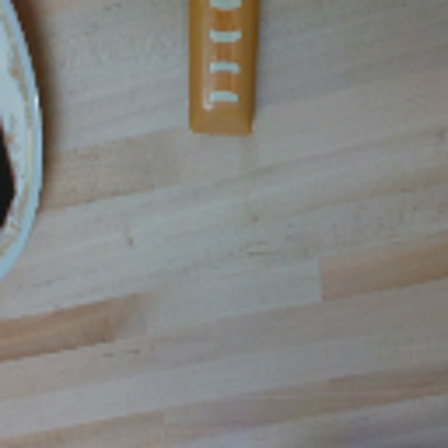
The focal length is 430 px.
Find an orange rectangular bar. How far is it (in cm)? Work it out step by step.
Location: (222, 33)
Edge pixels: (190, 68), (253, 68)
Apparent size = 253 - 190 = 63 px
True size: about 4.3 cm
Depth = focal length * true size / apparent size = 430 * 4.3 / 63 = 29.3 cm
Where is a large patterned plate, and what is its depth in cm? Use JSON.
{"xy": [19, 103], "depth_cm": 30.0}
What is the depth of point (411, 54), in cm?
31.9
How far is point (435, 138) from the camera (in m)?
0.339
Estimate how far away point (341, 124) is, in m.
0.334
